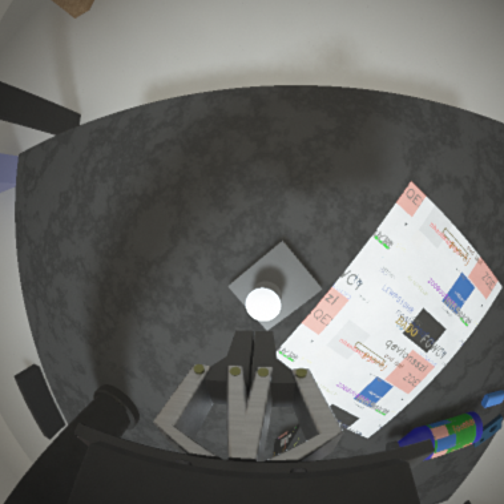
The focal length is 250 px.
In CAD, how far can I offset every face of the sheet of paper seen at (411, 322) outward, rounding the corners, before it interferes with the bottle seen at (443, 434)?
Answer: ~27 mm
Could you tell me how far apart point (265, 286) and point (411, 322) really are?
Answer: ~183 mm
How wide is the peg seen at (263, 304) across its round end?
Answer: ~33 mm
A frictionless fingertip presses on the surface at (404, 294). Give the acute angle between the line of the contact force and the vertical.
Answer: ~0 degrees
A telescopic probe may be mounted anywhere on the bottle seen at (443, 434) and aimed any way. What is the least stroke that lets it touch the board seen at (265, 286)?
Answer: ~258 mm
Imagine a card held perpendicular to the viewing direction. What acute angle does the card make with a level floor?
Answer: ~12 degrees
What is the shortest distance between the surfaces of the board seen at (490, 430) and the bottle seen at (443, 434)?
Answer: ~62 mm
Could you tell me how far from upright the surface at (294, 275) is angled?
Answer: ~90 degrees
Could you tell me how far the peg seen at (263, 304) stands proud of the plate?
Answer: ~27 mm
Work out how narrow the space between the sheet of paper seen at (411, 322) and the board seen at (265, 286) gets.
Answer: ~9 mm
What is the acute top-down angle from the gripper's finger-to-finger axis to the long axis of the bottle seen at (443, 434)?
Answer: ~3 degrees
